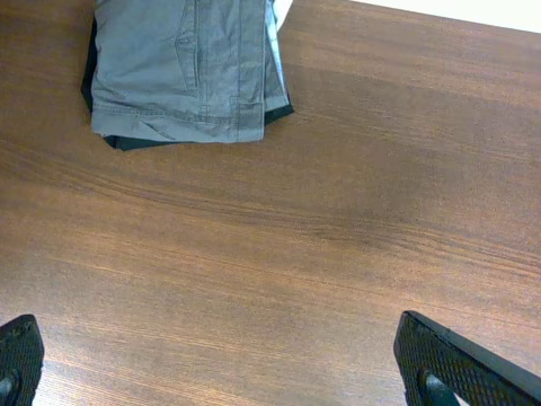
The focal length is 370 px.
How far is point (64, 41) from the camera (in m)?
0.599
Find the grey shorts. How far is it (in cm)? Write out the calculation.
Position in the image: (189, 86)
Edge pixels: (95, 71), (282, 71)
Size in the image = 282 - 95 = 187 px
True size ≈ 26.1 cm
Distance = focal length × true size / size in the image = 370 × 26.1 / 187 = 51.6 cm
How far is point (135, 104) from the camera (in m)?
0.509
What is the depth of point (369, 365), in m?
0.479
